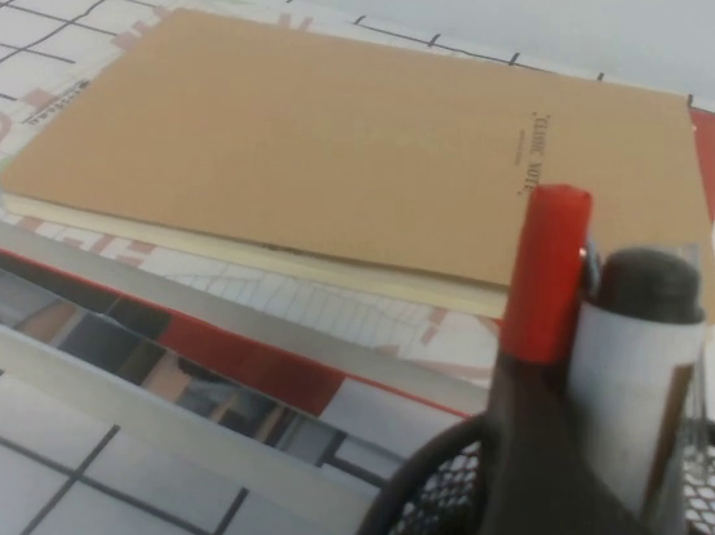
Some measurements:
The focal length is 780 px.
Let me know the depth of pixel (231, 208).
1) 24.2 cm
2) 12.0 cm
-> 1
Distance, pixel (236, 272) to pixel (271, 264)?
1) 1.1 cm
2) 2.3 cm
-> 1
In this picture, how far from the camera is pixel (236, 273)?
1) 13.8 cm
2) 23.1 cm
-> 2
